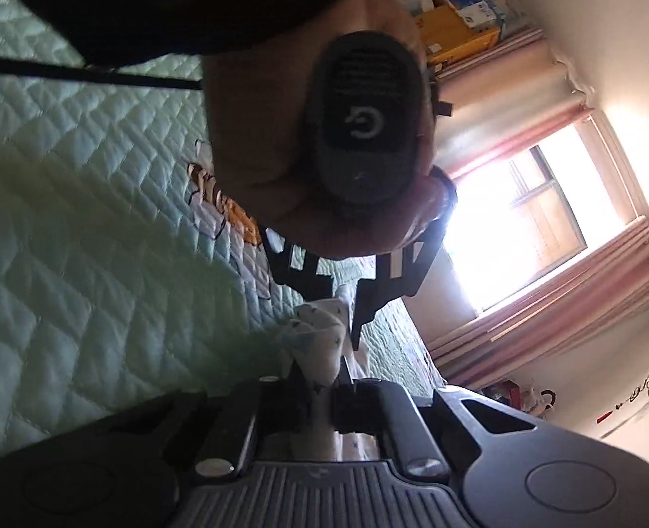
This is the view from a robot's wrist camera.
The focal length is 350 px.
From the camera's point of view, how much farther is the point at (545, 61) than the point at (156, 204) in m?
1.84
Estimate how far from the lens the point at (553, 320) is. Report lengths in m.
2.14
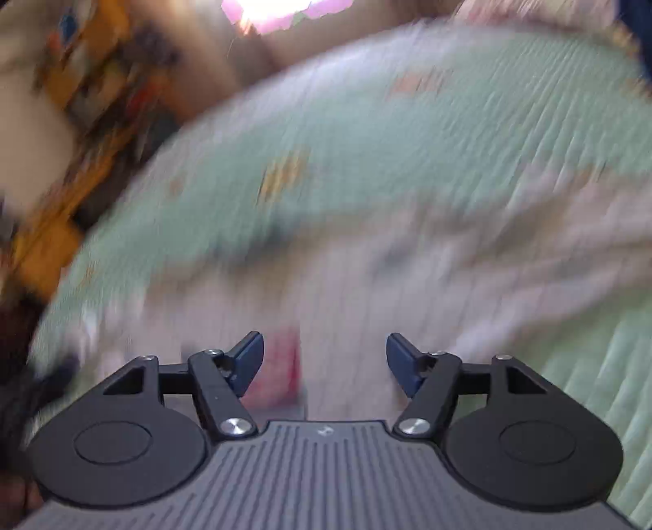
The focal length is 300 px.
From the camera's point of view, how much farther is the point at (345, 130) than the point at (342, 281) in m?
0.21
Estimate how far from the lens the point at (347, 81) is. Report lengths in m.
0.71
